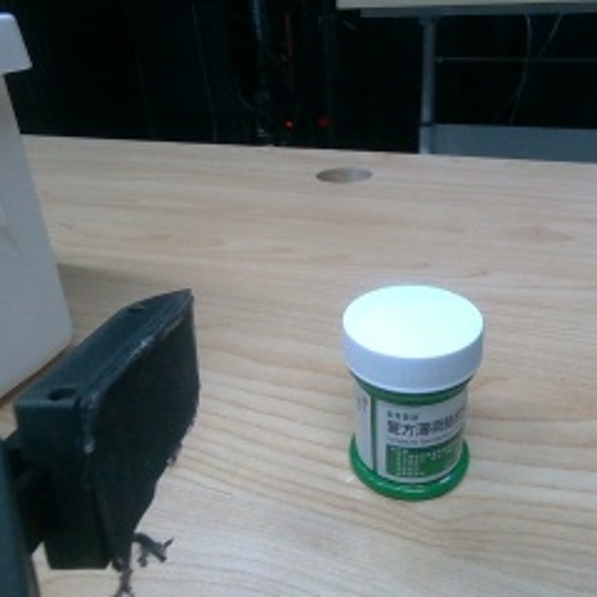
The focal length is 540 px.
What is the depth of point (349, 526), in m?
0.159
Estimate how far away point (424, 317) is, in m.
0.158
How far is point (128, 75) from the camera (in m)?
1.990
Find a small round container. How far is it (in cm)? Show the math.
Location: (414, 327)
Edge pixels: (412, 287), (412, 498)
Apparent size = 498 - 287 = 211 px
Actual size ≈ 6.5 cm
Depth = focal length × actual size / apparent size = 540 × 6.5 / 211 = 16.6 cm
